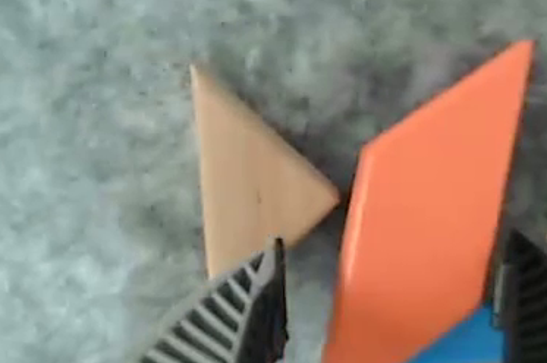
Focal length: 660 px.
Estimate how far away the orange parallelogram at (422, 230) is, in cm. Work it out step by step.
Real span ≈ 2.6 cm
Opposite edges: (348, 216), (493, 245)
Span in the image = sqrt((493 - 348)^2 + (245 - 216)^2) = 148 px
Distance = focal length * real span / span in the image = 660 * 2.6 / 148 = 11.6 cm
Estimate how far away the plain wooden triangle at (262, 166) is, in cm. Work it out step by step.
Real span ≈ 2.0 cm
Opposite edges: (199, 172), (310, 162)
Span in the image = sqrt((310 - 199)^2 + (172 - 162)^2) = 111 px
Distance = focal length * real span / span in the image = 660 * 2.0 / 111 = 11.9 cm
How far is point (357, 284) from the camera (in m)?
0.116
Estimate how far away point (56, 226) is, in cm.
13.0
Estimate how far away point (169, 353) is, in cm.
9.5
